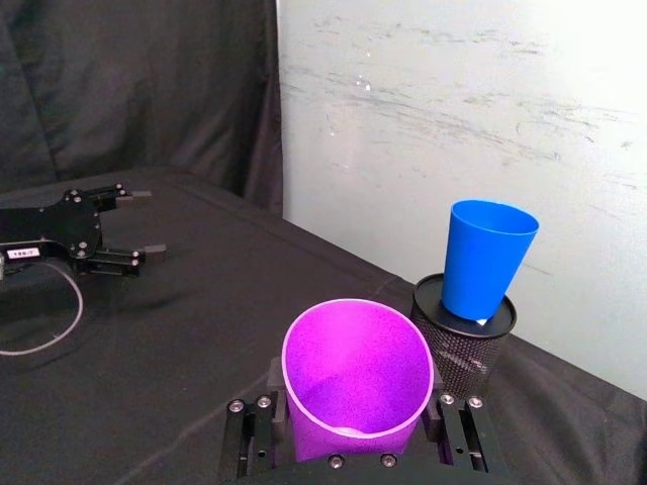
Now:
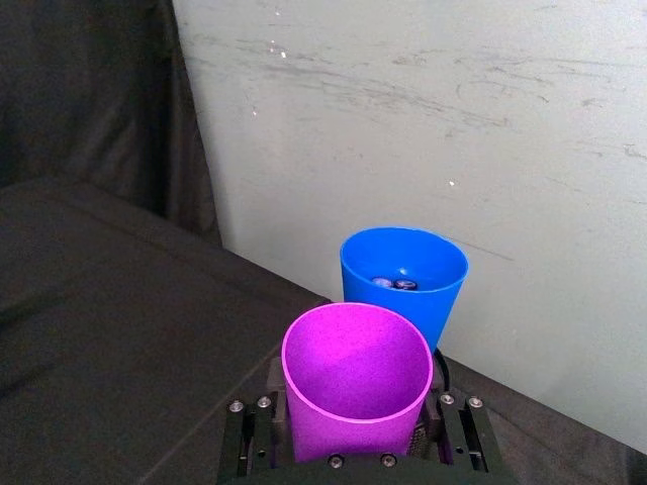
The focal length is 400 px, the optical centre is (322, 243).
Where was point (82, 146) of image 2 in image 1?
[189, 144]
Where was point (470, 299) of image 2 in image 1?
hidden
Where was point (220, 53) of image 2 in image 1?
[311, 81]
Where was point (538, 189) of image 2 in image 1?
[579, 213]
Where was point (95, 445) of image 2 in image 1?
[235, 345]
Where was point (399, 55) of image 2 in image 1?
[470, 95]
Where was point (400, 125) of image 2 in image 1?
[464, 153]
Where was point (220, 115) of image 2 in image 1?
[300, 133]
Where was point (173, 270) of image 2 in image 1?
[274, 242]
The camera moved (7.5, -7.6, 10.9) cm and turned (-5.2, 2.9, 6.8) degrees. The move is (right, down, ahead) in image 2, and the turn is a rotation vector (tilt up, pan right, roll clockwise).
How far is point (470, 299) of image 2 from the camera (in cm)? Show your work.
Same point in image 1: hidden, so can't triangulate
Depth ≈ 64.8 cm
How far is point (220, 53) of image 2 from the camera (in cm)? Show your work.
Same point in image 1: (311, 81)
Lens distortion: small
With the camera's turn undone = (311, 81) rotated by (5.2, -2.9, -6.8) degrees = (268, 40)
Shift in x = 268 - 220 = 48 px
Pixels from centre = 268 - 322 = -54 px
Depth = (focal length × move right - pixels from centre × move ahead) / shift = (400 × 7.5 - (-54) × 10.9) / 48 = (3000 - (-588.6)) / 48 = 3588.6 / 48 = 74.8 cm
